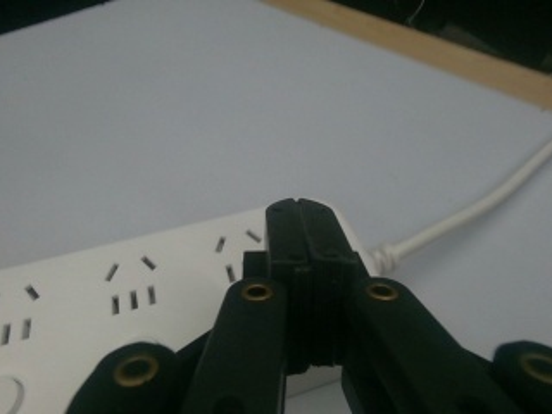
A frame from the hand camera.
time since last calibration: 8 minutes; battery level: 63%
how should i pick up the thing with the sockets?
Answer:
grip it firmly by its sides, keep anything metal out of the slots, and don't pull it by the cord.
I want to know how far the surface at (366, 130) is from the camera. Answer in cm. Reply in plain English.
Answer:
Somewhere near 26.7 cm.
Estimate the camera's range to the surface at (395, 118). Answer in cm. Reply in plain English.
Answer:
I'd say 27.9 cm.
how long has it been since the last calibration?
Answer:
it's been 8 minutes since the last calibration.
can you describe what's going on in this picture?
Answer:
a black gripper with its jaws closed is reaching over a power strip with several sockets. the strip sits on a plain pale surface, with its cord running off to the right. there's a wooden edge in the top right corner and a dark area beyond it.
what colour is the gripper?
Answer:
black, with brassy rings
